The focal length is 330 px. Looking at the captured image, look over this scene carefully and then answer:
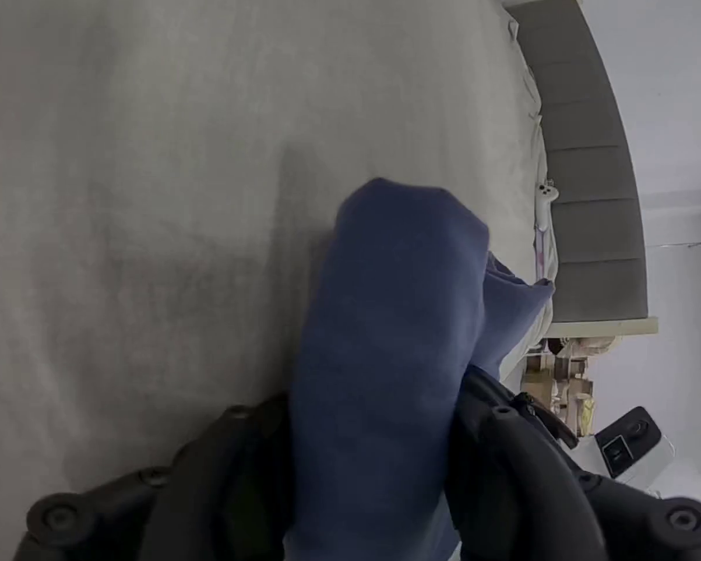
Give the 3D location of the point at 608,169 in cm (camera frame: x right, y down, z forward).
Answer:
(69.1, -28.9, 67.2)

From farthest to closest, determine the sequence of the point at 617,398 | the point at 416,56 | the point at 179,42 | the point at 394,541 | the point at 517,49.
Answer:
the point at 617,398, the point at 517,49, the point at 416,56, the point at 394,541, the point at 179,42

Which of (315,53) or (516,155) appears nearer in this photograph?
(315,53)

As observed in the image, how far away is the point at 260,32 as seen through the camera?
82 mm

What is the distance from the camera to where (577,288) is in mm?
732

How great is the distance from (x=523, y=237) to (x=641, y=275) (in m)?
0.456

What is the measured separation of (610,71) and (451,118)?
1844 mm

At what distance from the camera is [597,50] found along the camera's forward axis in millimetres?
659

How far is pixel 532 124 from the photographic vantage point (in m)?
0.734

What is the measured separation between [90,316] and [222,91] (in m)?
0.064

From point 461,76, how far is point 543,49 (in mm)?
881

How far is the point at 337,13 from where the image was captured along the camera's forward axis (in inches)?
4.34

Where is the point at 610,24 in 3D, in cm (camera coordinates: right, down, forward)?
(110.5, -108.6, 81.2)

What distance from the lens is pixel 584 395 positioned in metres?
3.465

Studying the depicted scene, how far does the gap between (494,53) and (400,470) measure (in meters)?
0.609

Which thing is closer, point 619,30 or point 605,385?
point 619,30

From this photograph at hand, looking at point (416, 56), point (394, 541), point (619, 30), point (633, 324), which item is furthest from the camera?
point (619, 30)

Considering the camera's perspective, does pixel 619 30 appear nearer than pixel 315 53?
No

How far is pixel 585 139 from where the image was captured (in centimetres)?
70.3

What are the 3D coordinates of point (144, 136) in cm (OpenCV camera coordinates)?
(-4.7, -3.1, 6.0)

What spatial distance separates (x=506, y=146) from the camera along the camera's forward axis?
1.402 ft

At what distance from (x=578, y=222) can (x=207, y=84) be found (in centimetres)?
92.3

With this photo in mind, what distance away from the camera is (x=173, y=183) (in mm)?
68
